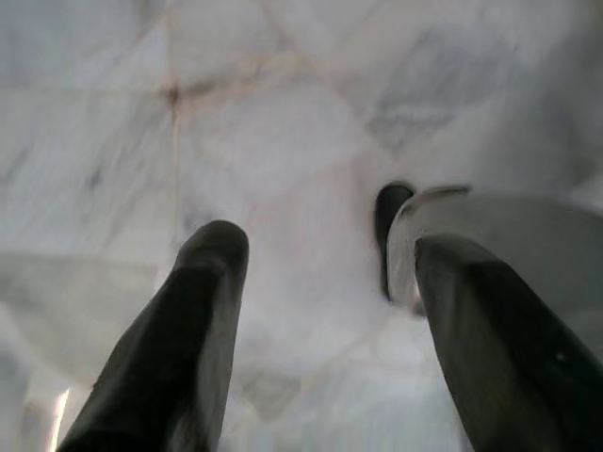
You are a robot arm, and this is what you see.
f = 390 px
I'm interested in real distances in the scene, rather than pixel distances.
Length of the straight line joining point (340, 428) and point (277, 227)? Roughly 35 centimetres in a straight line.
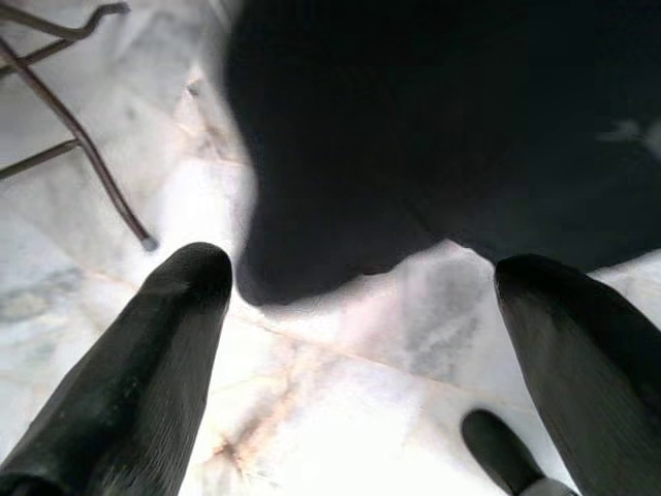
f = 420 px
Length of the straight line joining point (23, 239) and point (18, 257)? Roughly 4 centimetres in a straight line.
